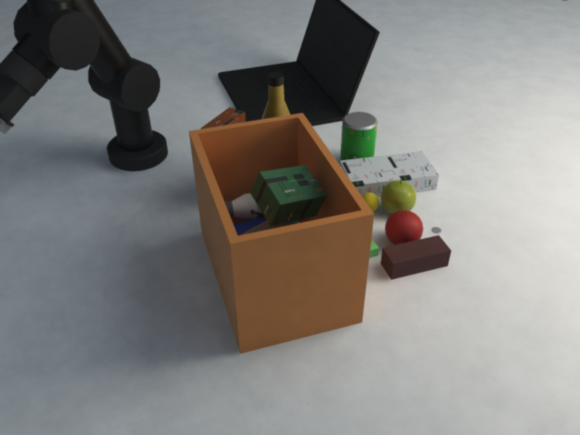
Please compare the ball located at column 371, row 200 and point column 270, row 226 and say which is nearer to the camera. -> It's point column 270, row 226.
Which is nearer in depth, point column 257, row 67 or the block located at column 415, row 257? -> The block located at column 415, row 257, by the look of it.
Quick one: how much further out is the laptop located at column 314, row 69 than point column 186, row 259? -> Estimated 0.540 metres.
